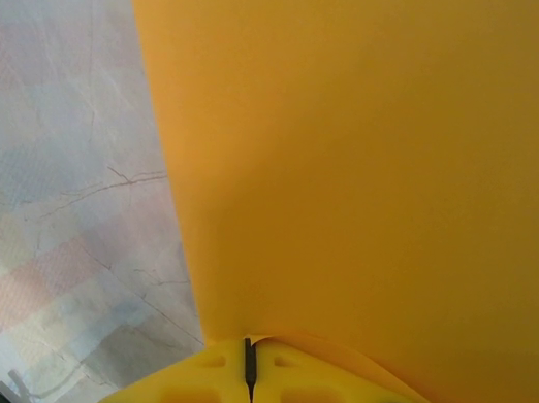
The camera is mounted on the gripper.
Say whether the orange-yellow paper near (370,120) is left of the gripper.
no
